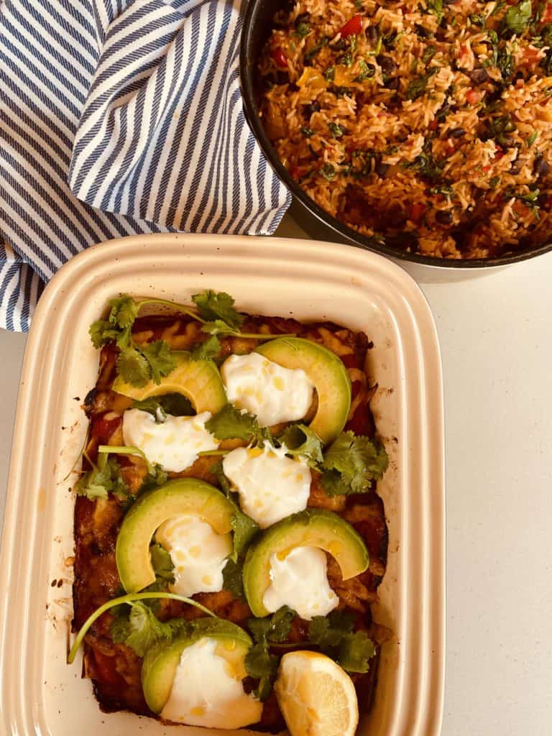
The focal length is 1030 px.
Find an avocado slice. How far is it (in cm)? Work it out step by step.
Location: (302, 537)
Opposite edges: (243, 573), (353, 529)
Size in the image = √((353 − 243)² + (573 − 529)²) = 118 px
Actual size ≈ 7.2 cm
Distance from the camera = focal length × actual size / size in the image = 1030 × 7.2 / 118 = 62.8 cm
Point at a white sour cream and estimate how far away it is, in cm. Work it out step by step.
Location: (209, 691)
Opposite edges: (179, 663), (247, 725)
Size in the image = √((247 − 179)² + (725 − 663)²) = 92 px
Actual size ≈ 5.6 cm
Distance from the camera = focal length × actual size / size in the image = 1030 × 5.6 / 92 = 62.7 cm
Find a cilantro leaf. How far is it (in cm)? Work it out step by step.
Location: (262, 645)
Opposite edges: (257, 697), (282, 606)
Size in the image = √((282 − 257)² + (697 − 606)²) = 94 px
Actual size ≈ 5.8 cm
Distance from the camera = focal length × actual size / size in the image = 1030 × 5.8 / 94 = 63.6 cm
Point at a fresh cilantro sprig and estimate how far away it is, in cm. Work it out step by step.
Location: (159, 349)
Opposite edges: (94, 346), (290, 335)
Size in the image = √((290 − 94)² + (346 − 335)²) = 196 px
Actual size ≈ 11.9 cm
Distance from the camera = focal length × actual size / size in the image = 1030 × 11.9 / 196 = 62.5 cm
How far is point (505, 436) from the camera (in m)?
0.74
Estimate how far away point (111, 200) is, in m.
0.68
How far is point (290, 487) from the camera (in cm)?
62.7
